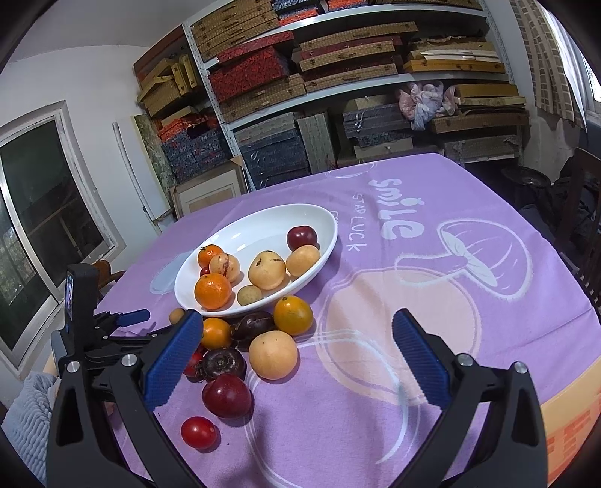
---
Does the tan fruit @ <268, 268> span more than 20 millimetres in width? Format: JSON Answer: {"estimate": true}
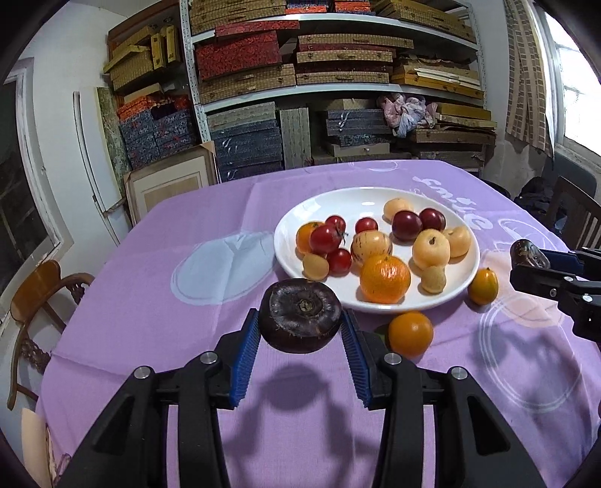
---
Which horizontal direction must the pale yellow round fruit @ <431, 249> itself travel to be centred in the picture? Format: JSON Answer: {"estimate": "left"}
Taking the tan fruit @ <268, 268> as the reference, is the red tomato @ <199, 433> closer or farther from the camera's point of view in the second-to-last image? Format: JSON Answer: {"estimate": "closer"}
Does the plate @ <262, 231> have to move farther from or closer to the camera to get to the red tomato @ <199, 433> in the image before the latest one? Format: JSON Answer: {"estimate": "closer"}
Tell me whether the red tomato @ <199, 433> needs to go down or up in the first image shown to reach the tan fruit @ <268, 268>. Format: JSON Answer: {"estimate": "up"}
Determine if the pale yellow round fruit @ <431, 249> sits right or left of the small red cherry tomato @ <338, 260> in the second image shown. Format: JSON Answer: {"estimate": "right"}
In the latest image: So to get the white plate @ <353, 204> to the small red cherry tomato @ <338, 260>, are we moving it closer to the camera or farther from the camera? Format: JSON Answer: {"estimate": "closer"}
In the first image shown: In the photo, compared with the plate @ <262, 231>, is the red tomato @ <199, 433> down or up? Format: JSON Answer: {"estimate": "down"}
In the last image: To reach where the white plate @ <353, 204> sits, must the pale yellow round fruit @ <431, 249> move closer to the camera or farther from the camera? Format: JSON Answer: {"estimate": "farther"}
